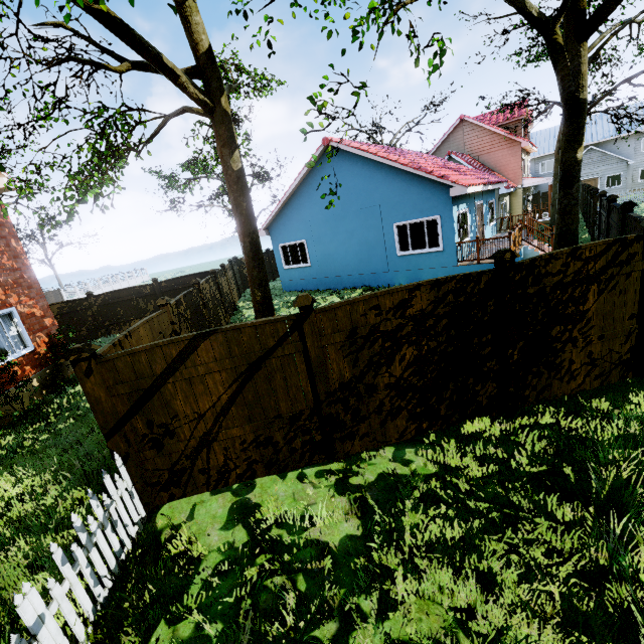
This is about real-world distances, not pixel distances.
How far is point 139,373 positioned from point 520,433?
5424 millimetres

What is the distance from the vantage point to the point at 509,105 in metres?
22.1

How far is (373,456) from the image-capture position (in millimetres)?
5023

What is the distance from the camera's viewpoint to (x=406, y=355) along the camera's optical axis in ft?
15.3

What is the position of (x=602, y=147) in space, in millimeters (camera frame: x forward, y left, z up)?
(36219, -31522, 19637)

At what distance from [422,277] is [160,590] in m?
13.3

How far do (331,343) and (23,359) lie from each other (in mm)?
10524

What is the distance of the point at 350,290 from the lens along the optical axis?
52.5 ft

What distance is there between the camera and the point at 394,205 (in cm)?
1380

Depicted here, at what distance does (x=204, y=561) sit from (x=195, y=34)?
27.7 feet

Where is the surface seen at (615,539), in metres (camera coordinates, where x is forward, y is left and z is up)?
(2.95, -2.68, -1.99)

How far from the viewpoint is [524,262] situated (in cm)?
456

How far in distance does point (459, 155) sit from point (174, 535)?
87.4 ft

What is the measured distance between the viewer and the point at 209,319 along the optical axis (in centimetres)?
1063

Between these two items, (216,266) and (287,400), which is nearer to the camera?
(287,400)

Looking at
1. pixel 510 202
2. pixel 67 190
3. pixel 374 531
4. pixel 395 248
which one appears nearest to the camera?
pixel 374 531

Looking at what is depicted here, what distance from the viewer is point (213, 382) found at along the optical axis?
14.3ft

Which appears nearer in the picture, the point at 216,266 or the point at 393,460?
the point at 393,460

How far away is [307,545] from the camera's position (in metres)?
3.66

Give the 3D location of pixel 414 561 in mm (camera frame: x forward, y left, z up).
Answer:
(3326, -951, -2479)

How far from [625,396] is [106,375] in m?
7.75

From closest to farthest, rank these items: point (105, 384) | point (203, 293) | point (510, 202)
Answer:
1. point (105, 384)
2. point (203, 293)
3. point (510, 202)

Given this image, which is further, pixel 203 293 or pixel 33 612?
pixel 203 293
